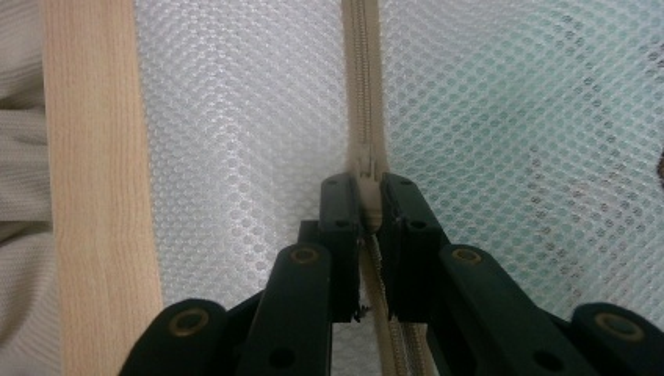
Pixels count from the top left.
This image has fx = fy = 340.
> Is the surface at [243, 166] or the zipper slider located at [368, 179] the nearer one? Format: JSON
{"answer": "zipper slider located at [368, 179]"}
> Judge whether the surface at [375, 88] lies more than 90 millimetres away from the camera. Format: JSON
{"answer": true}
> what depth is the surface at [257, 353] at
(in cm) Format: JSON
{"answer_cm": 5}
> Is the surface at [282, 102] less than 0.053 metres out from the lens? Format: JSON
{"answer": false}
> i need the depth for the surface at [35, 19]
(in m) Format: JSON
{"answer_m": 0.18}
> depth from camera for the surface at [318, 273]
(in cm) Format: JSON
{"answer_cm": 7}
